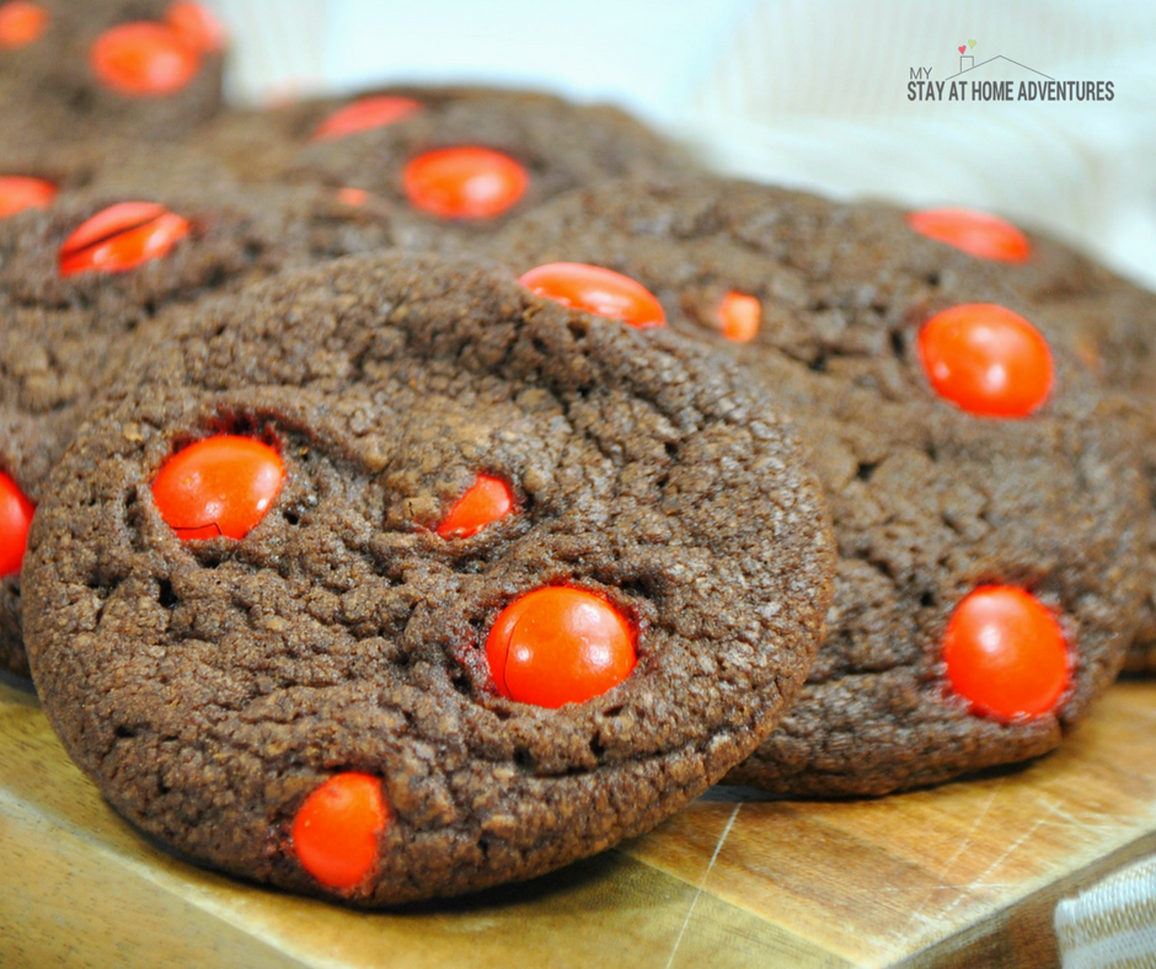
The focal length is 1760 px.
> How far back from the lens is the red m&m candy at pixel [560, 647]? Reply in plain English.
That's 15.1 centimetres.
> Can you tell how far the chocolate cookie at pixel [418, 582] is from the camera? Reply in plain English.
Roughly 15.7 centimetres.
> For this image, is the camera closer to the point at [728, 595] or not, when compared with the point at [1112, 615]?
yep
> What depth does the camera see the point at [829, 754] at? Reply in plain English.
Estimated at 16.7 centimetres.
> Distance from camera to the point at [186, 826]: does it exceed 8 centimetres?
yep
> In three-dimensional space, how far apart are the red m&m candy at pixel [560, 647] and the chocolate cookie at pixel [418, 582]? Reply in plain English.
Estimated: 1.5 centimetres.
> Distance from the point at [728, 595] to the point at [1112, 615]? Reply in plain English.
I get 4.8 centimetres.
